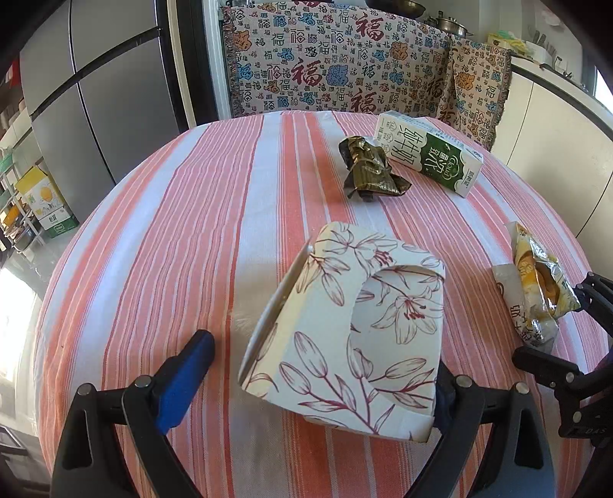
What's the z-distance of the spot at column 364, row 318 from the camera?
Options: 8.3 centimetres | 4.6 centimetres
8.3 centimetres
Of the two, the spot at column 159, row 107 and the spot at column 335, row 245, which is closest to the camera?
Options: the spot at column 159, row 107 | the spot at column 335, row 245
the spot at column 335, row 245
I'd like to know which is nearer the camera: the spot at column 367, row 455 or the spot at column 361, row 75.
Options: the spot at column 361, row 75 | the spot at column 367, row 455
the spot at column 367, row 455
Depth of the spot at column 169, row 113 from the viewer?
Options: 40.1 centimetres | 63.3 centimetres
63.3 centimetres
